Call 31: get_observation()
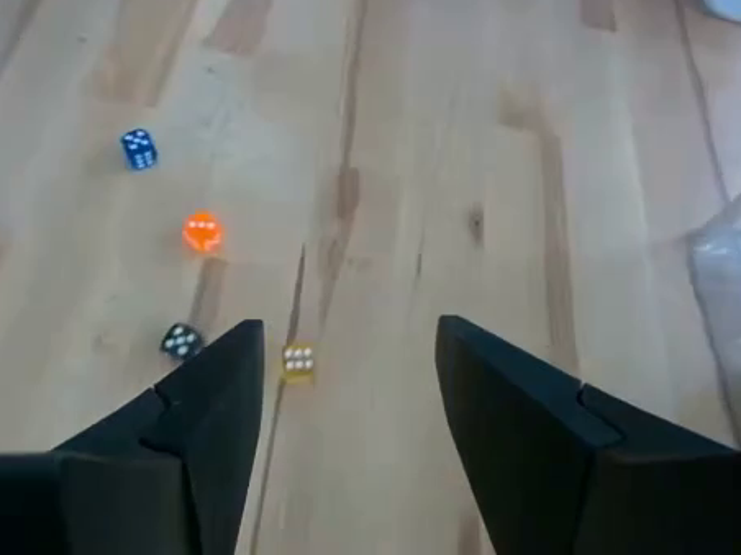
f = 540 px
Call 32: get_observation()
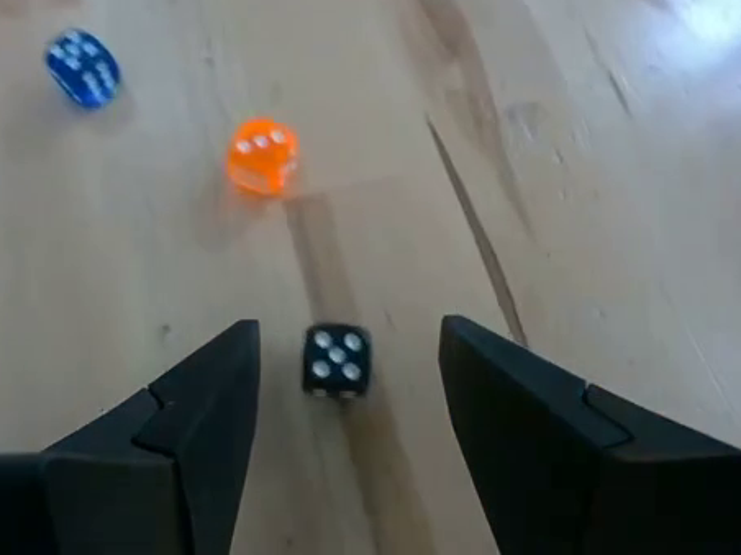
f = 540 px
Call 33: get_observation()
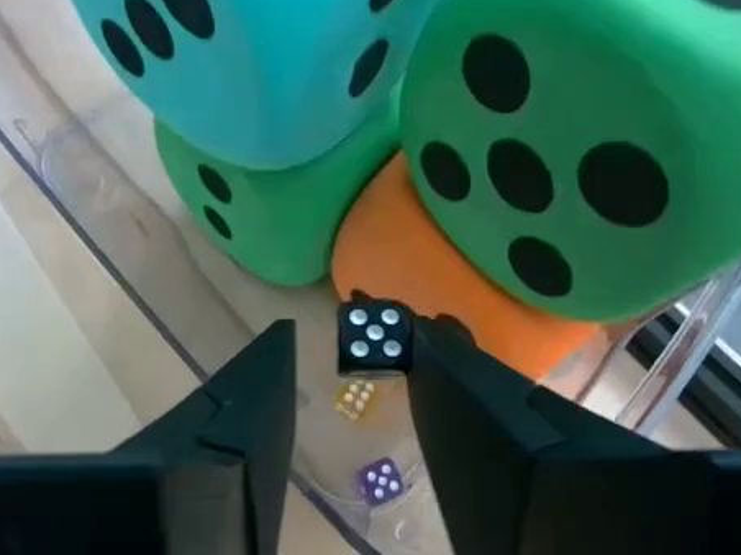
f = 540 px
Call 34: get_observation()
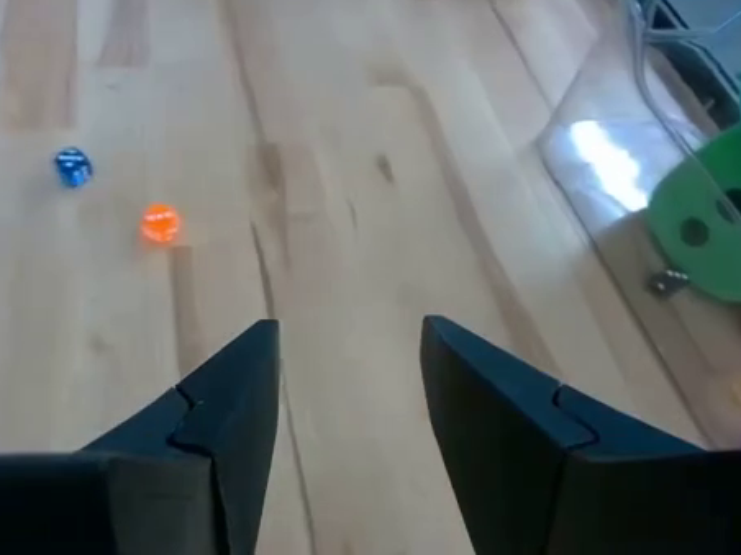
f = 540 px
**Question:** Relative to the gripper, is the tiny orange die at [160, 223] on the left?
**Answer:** Yes.

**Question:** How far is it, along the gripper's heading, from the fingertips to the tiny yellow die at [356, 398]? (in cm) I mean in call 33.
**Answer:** 8.6 cm.

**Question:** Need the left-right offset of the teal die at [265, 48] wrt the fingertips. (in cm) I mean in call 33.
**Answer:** Left: 1.9 cm.

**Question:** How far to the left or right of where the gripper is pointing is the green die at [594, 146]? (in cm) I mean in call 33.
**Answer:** Right: 4.2 cm.

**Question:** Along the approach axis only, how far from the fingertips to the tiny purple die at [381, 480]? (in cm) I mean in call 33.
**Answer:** 6.3 cm.

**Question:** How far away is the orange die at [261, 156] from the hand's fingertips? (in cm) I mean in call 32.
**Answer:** 5.1 cm.

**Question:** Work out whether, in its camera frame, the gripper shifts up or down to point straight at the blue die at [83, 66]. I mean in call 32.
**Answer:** Up.

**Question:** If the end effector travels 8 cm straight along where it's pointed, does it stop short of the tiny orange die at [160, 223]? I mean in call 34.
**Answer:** Yes.

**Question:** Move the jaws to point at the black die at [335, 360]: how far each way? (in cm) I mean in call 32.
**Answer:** Left: 0.5 cm and down: 0.1 cm.

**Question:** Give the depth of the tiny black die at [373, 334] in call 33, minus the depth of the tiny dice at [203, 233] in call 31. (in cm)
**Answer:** -13.2 cm.

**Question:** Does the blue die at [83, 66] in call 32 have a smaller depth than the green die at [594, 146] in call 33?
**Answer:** No.

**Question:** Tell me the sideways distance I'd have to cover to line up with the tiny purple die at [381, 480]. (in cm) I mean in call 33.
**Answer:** Right: 1.7 cm.

